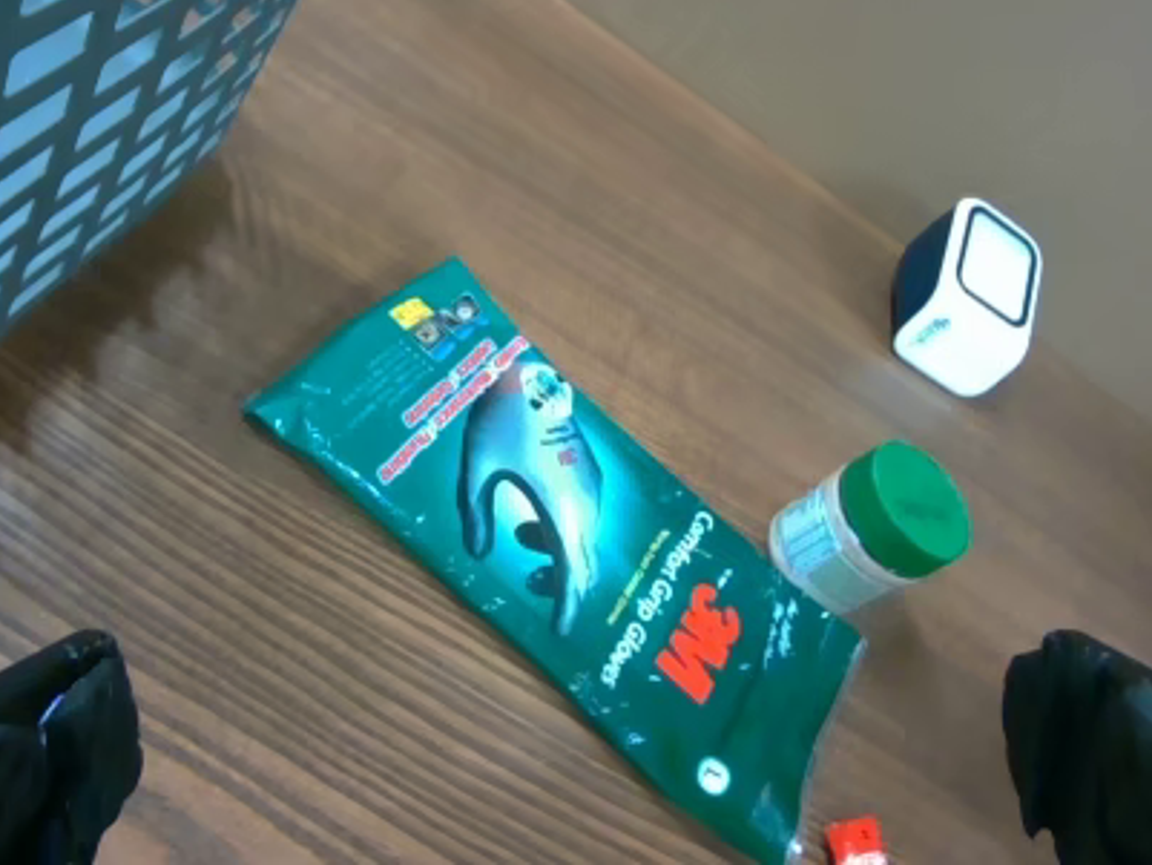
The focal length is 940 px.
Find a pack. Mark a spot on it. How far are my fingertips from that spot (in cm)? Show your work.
Where the fingertips would meet: pixel (578, 679), depth ≈ 9.5 cm
Pack: pixel (432, 409), depth ≈ 41.4 cm
Forward = object depth - fingertip depth = 41.4 - 9.5 = 31.9 cm
Right of the fingertips ≈ -6.8 cm
Down from the fingertips ≈ -0.7 cm
Total distance = √(forward² + right² + down²) = √(31.9² + (-6.8)² + (-0.7)²) = 32.6 cm
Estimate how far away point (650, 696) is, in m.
0.398
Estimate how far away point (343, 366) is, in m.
0.404
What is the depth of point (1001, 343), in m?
0.668
